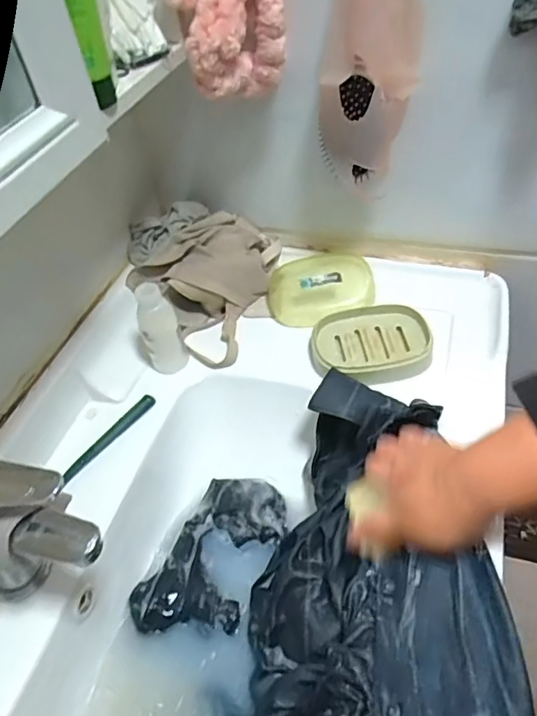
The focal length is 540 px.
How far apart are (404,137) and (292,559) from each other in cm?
46.8

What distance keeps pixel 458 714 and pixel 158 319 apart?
42.3 cm

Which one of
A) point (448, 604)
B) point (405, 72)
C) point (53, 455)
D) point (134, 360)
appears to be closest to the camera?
point (448, 604)

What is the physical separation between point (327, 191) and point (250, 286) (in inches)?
6.77

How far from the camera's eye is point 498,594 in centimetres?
42.5

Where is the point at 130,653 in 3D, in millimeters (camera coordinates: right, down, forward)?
(-125, 268, 523)

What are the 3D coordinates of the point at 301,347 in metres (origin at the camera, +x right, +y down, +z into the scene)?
(0.039, -0.014, 0.635)

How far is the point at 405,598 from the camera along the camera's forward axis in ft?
1.504

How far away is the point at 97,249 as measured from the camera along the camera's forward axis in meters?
0.671

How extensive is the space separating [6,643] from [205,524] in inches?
7.83

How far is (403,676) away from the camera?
1.365 feet

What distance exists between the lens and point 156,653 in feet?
1.721

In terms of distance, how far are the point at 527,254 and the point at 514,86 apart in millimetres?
221

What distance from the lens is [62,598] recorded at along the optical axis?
49.7cm

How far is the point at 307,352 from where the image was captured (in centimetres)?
62.8

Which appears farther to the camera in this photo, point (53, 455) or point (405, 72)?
point (53, 455)

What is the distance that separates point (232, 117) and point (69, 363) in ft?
1.138

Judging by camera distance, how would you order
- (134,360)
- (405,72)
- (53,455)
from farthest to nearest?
(134,360) → (53,455) → (405,72)

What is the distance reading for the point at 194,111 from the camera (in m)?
0.639

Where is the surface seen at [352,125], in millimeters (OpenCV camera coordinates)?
(83, -230, 511)

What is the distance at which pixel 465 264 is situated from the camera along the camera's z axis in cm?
66.0

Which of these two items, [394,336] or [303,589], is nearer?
[303,589]

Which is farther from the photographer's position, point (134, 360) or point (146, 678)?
point (134, 360)
